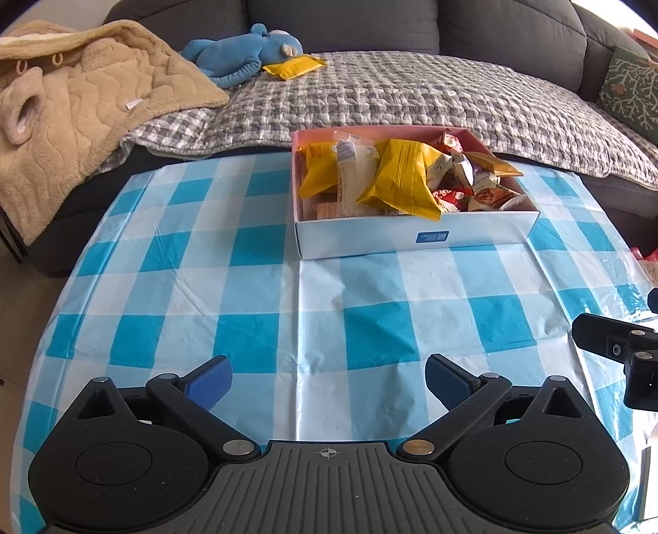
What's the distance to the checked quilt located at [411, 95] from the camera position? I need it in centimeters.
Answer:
roughly 41.1 cm
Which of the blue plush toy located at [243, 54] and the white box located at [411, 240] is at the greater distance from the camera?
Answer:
the blue plush toy
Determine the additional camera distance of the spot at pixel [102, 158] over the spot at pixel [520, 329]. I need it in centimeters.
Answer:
roughly 16.9 cm
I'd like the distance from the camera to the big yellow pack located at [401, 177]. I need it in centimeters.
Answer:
roughly 24.3 cm
